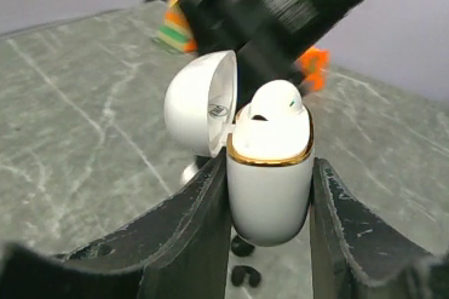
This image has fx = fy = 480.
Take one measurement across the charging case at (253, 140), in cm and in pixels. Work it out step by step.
Actual span ≈ 5.5 cm
Endpoints: (197, 58), (305, 217)
Span in pixels = √((305 - 197)² + (217 - 58)²) = 192 px
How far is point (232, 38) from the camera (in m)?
0.292
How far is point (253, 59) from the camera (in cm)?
28.4
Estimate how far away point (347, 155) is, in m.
0.596
